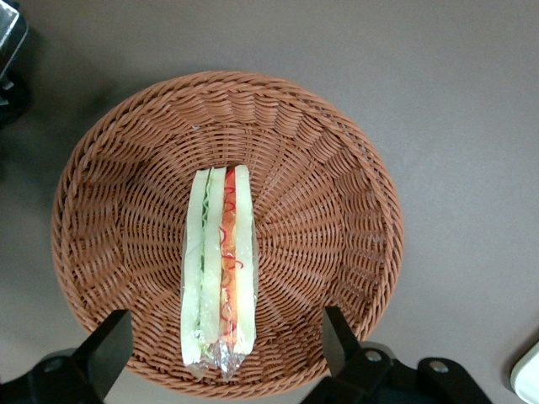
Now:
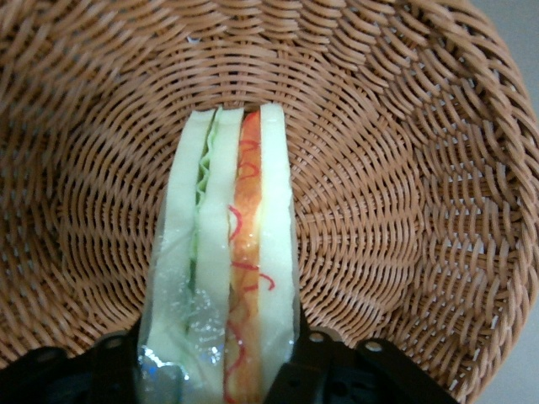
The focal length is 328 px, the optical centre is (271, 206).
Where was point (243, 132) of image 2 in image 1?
[226, 182]
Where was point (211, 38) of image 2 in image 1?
[206, 125]
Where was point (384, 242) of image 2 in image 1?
[319, 238]
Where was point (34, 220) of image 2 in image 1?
[108, 237]
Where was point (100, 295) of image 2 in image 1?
[148, 279]
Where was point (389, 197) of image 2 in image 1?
[319, 210]
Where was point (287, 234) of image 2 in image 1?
[250, 239]
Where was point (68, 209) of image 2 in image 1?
[127, 229]
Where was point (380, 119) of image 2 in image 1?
[310, 164]
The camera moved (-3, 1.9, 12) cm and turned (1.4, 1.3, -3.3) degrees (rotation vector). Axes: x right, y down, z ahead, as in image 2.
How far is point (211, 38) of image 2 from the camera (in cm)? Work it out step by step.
Match in image 1: (206, 125)
Lens distortion: small
With the camera's turn undone = (206, 125) rotated by (-1.4, -1.3, 3.3) degrees = (203, 129)
Parallax in y = 129 - 38 = 91 px
Pixels from centre = 129 - 206 = -77 px
Depth = (focal length × move down - pixels from centre × move ahead) / parallax = (328 × 1.9 - (-77) × 12) / 91 = (623.2 - (-924)) / 91 = 1547.2 / 91 = 17.0 cm
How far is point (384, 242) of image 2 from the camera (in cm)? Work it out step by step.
Match in image 1: (319, 238)
Lens distortion: small
With the camera's turn undone = (319, 238) rotated by (-1.4, -1.3, 3.3) degrees = (309, 248)
Parallax in x = 309 - 384 = -75 px
Pixels from centre = 309 - 271 = 38 px
Depth = (focal length × move right - pixels from centre × move ahead) / parallax = (328 × (-3) - 38 × 12) / (-75) = (-984 - 456) / (-75) = -1440 / (-75) = 19.2 cm
